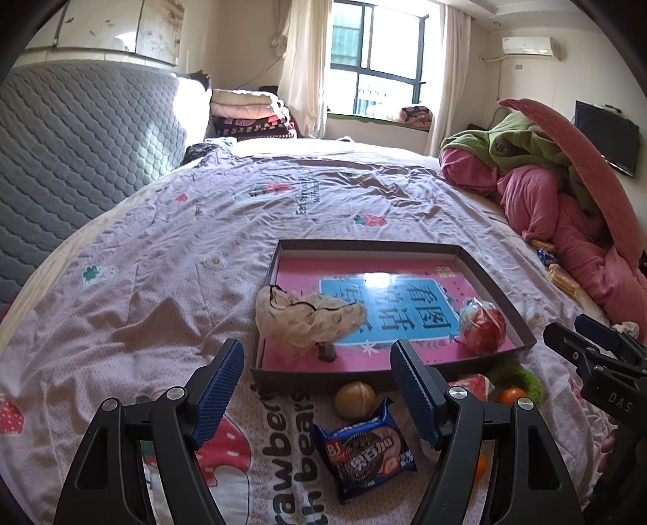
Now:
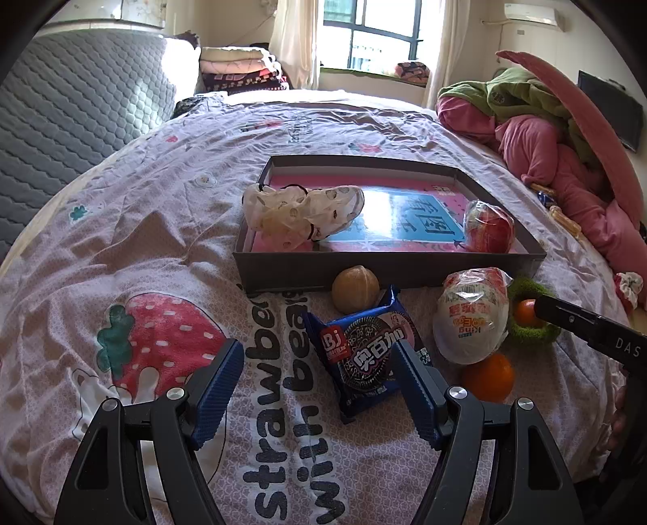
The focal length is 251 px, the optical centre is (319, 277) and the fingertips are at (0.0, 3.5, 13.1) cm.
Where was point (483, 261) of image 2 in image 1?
[471, 363]
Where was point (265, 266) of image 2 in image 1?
[278, 379]
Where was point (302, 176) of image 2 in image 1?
[309, 260]
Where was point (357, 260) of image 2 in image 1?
[357, 376]
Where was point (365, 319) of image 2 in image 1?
[360, 434]
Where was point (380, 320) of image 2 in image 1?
[373, 434]
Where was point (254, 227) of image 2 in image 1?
[266, 337]
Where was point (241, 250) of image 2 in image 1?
[255, 362]
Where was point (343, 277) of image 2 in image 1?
[345, 393]
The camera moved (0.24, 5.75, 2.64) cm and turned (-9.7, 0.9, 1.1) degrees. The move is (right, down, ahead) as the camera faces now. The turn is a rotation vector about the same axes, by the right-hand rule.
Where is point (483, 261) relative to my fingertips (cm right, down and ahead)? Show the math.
Same point in image 1: (471, 363)
Lens distortion: too large to triangulate
Depth by eye ~ 17.7 cm
Right of the camera ~ 13.7 cm
Down from the camera ~ -1.3 cm
From the fingertips = (right, down, depth) - fingertips = (13.7, -1.3, 17.7) - (0.0, 3.5, 13.1) = (13.7, -4.8, 4.6) cm
Would closing now pinch that exact spot? no
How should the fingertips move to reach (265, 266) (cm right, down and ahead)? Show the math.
Same point in image 1: (278, 379)
Lens distortion: too large to triangulate
Depth by eye ~ 17.2 cm
Right of the camera = (x - centre x) * depth / focal length = (265 - 319) * 17.2 / 251 = -3.7 cm
Down from the camera = (y - centre y) * depth / focal length = (266 - 277) * 17.2 / 251 = -0.8 cm
From the fingertips = (right, down, depth) - fingertips = (-3.7, -0.8, 17.2) - (0.0, 3.5, 13.1) = (-3.7, -4.3, 4.1) cm
Would closing now pinch that exact spot? no
